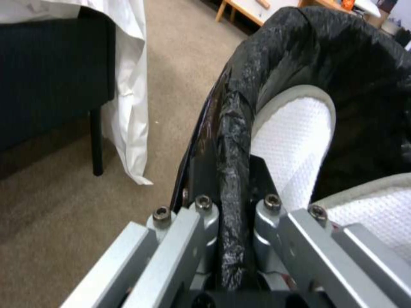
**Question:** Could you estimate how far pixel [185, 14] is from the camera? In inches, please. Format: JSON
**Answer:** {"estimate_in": 60.7}

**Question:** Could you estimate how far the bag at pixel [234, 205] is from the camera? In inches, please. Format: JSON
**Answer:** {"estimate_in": 3.6}

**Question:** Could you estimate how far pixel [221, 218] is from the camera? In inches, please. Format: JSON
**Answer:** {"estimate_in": 3.6}

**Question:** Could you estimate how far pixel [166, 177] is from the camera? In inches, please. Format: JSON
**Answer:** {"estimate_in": 25.9}

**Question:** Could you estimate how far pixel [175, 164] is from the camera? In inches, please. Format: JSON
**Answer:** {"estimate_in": 27.6}

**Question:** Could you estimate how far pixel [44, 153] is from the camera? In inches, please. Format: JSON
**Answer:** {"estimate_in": 22.6}

